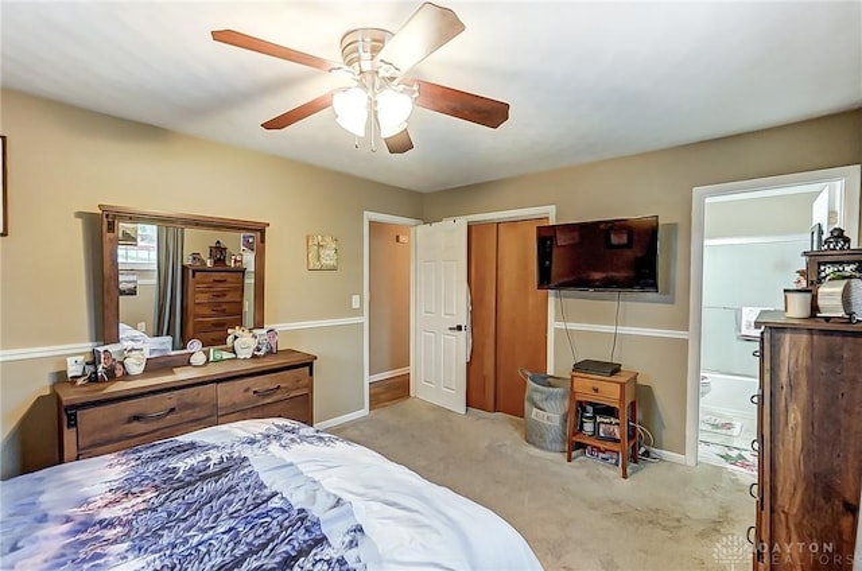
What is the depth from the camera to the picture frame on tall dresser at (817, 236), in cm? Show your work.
Edges: (817, 222), (816, 250)
Physical size parallel to the image plane ≈ 14.5 cm
Size in the image = sqrt((817 - 816)^2 + (250 - 222)^2) = 28 px
Focal length ≈ 390 px
Depth = focal length * physical size / size in the image = 390 * 14.5 / 28 = 202.0 cm
